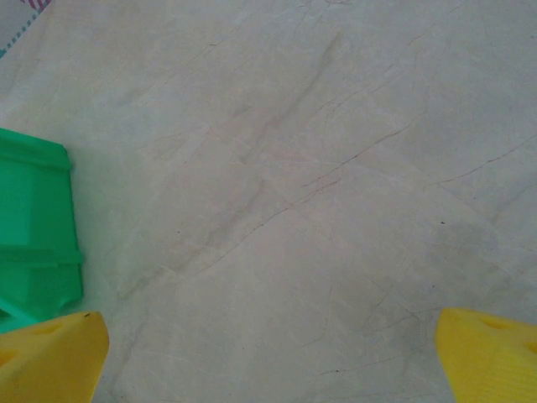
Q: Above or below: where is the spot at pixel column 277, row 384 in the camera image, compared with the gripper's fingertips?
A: Below.
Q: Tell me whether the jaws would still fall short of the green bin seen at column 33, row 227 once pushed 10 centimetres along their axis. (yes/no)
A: Yes.
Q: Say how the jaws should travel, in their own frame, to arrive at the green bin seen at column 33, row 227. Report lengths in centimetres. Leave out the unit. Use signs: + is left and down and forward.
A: (18.4, 5.8, 15.4)
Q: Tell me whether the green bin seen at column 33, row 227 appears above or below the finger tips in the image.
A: Above.
